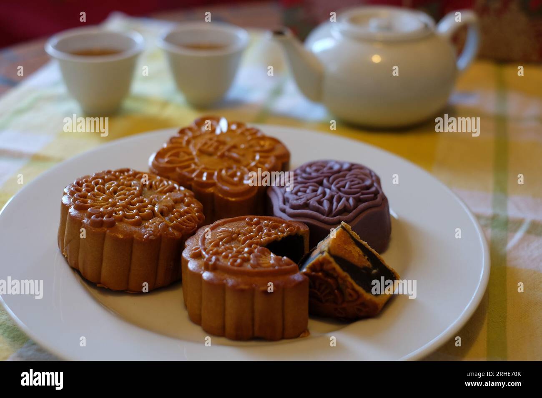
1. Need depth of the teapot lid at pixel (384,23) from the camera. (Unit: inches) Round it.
Looking through the camera, the teapot lid at pixel (384,23) is about 26 inches away.
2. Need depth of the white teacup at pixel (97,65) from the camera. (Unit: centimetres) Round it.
Looking through the camera, the white teacup at pixel (97,65) is about 65 centimetres away.
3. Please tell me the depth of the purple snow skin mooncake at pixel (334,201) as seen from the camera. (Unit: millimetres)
The distance between the lens and the purple snow skin mooncake at pixel (334,201) is 514 millimetres.
